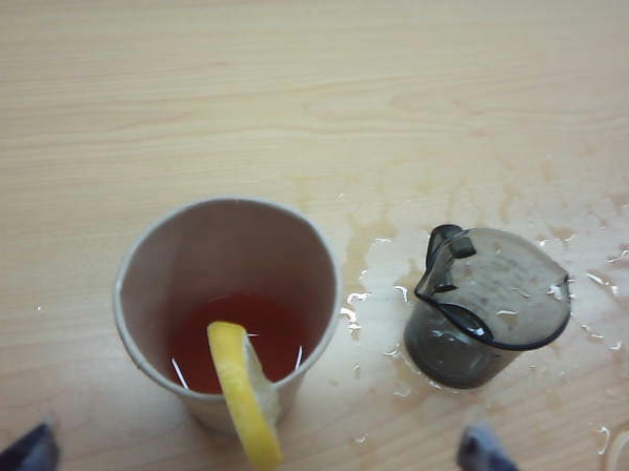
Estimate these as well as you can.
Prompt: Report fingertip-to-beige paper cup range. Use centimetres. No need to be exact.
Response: 9cm

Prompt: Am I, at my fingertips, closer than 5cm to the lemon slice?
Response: yes

